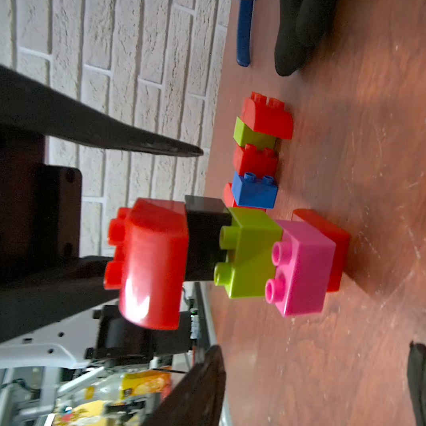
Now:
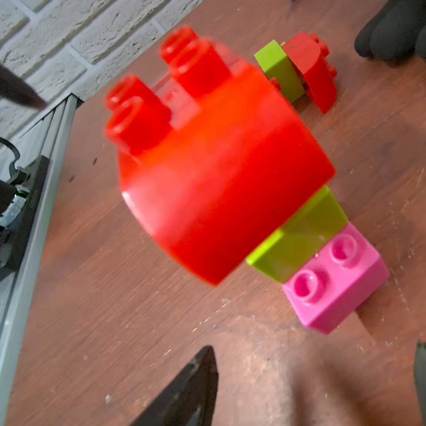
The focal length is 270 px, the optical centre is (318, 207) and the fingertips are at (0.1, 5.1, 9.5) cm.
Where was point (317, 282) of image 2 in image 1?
[275, 285]
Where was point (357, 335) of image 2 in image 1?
[359, 297]
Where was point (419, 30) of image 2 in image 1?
[296, 28]
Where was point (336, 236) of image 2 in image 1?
[273, 246]
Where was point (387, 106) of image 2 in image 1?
[318, 98]
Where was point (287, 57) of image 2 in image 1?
[244, 124]
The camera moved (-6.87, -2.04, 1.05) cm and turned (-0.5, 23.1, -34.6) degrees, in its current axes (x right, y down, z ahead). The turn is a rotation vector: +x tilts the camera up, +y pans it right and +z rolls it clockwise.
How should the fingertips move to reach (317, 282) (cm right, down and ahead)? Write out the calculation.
Match in image 1: (275, 285)
Lens distortion: small
With the camera's turn undone = (275, 285) rotated by (0.5, -23.1, 34.6) degrees = (109, 216)
Disparity in x = 109 − 317 = -208 px
Pixels from centre = 109 − 318 = -209 px
Depth = (focal length × move right − pixels from centre × move ahead) ÷ disparity = (270 × (-6.87) − (-209) × 1.05) ÷ (-208) = (-1854.9 − (-219.45)) ÷ (-208) = -1635.45 ÷ (-208) = 7.9 cm
Right of the camera ≈ 0.0 cm
Down from the camera ≈ 2.0 cm
Offset = (right, down, depth) − fingertips = (0.0, 2.0, 7.9) − (0.1, 5.1, 9.5) = (-0.1, -3.1, -1.6) cm
Between the fingers? no
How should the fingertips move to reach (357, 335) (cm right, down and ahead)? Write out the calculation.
Match in image 1: (359, 297)
Lens distortion: small
With the camera's turn undone = (359, 297) rotated by (0.5, -23.1, 34.6) degrees = (193, 274)
Disparity in x = 193 − 357 = -164 px
Pixels from centre = 193 − 318 = -125 px
Depth = (focal length × move right − pixels from centre × move ahead) ÷ disparity = (270 × (-6.87) − (-125) × 1.05) ÷ (-164) = (-1854.9 − (-131.25)) ÷ (-164) = -1723.65 ÷ (-164) = 10.5 cm
Right of the camera ≈ 1.5 cm
Down from the camera ≈ 4.6 cm
Offset = (right, down, depth) − fingertips = (1.5, 4.6, 10.5) − (0.1, 5.1, 9.5) = (1.4, -0.5, 1.0) cm
Between the fingers? maybe
